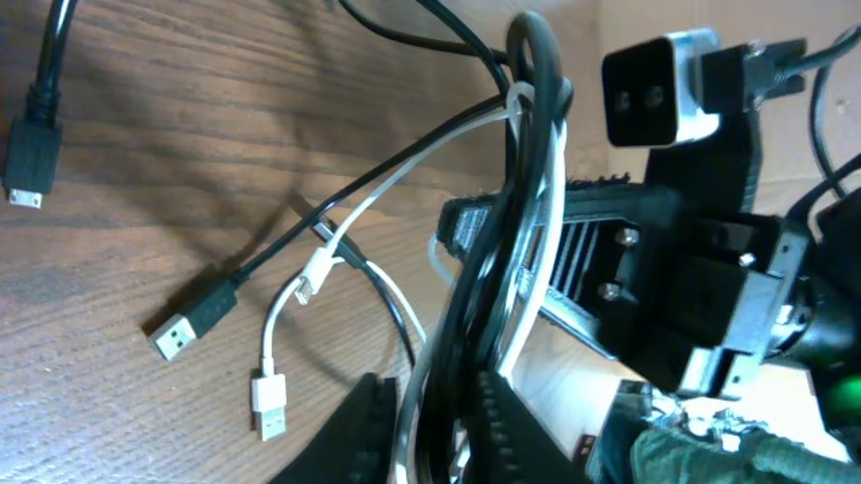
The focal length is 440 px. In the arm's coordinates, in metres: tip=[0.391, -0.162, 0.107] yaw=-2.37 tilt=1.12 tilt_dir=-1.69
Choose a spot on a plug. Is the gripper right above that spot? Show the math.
Plug: at (267, 385)
Going straight down, the gripper lands at: (428, 396)
Error right in the image ≈ 0.049 m (measured in the arm's xy plane; from this camera angle, the point appears left of the landing spot)
Error up in the image ≈ -0.016 m (measured in the arm's xy plane; from this camera angle, the point appears above the landing spot)
Image right, in the arm's axes = (cos(yaw), sin(yaw)) = (cos(-2.37), sin(-2.37)) = (-0.717, -0.697)
Image up, in the arm's axes = (-sin(yaw), cos(yaw)) = (0.697, -0.717)
Move = error right · image right + error up · image up = 0.049 · (-0.717, -0.697) + (-0.016) · (0.697, -0.717) = (-0.046, -0.023) m
New position = tip + move = (0.391, -0.162) + (-0.046, -0.023) = (0.345, -0.185) m
Distance to move = √((-0.046)² + (-0.023)²) = 0.051 m
Lined up (within 0.02 m)? 0.051 ≥ 0.02, so no
